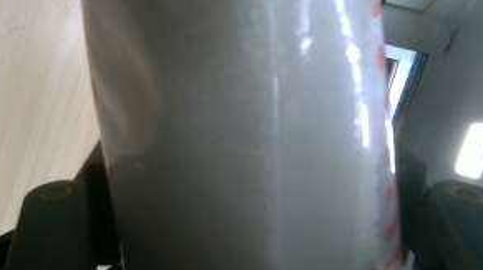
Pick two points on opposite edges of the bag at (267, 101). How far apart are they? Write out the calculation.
Real span ≈ 5.4 cm
Opposite edges: (97, 113), (384, 94)
Apparent span = √((384 - 97)² + (113 - 94)²) = 288 px
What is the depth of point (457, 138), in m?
2.931
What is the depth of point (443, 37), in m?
3.312
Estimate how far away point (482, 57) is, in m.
2.936
